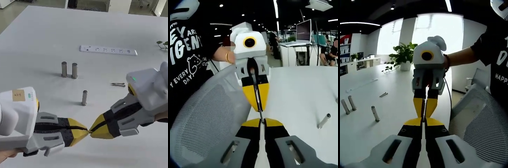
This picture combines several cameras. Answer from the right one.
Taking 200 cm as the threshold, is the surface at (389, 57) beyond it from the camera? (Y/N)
Y.

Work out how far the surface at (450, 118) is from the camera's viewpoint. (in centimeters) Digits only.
29.9

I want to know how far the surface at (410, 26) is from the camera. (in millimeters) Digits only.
2190

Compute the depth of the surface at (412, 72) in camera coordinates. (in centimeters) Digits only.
83.4

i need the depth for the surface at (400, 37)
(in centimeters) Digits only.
245.9

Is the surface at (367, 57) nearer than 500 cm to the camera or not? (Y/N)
Y.

